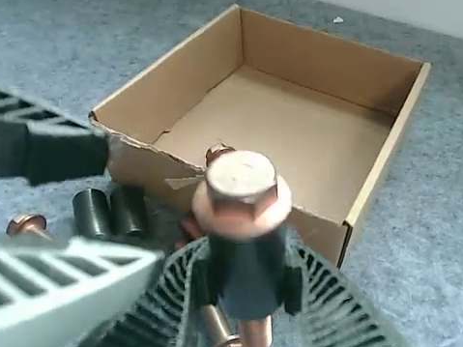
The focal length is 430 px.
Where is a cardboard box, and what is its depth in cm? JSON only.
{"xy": [309, 98], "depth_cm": 33.7}
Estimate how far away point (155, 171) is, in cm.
23.9
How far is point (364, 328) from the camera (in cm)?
8.9
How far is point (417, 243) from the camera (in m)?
0.249
